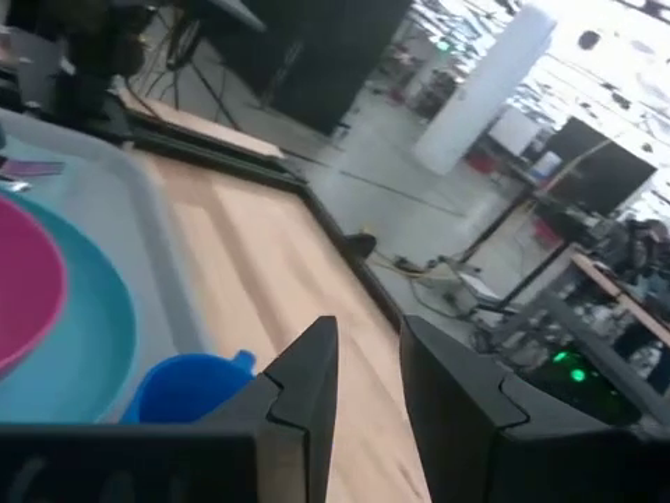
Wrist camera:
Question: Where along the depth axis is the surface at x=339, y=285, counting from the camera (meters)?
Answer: ~0.63 metres.

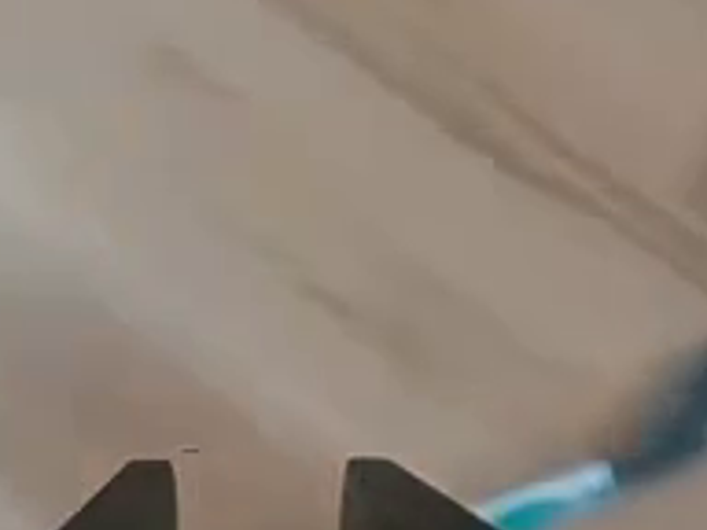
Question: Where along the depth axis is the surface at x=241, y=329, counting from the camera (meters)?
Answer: ~0.22 metres.

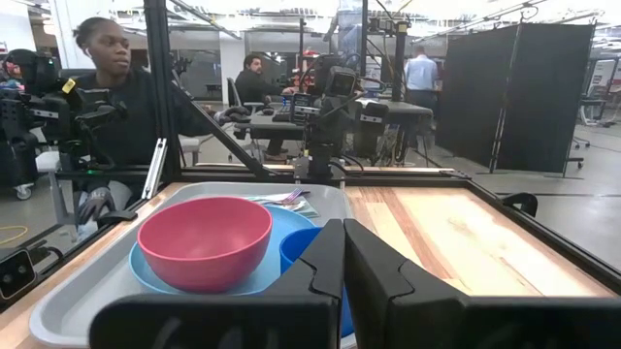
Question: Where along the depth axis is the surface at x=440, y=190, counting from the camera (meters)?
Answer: ~0.76 metres.

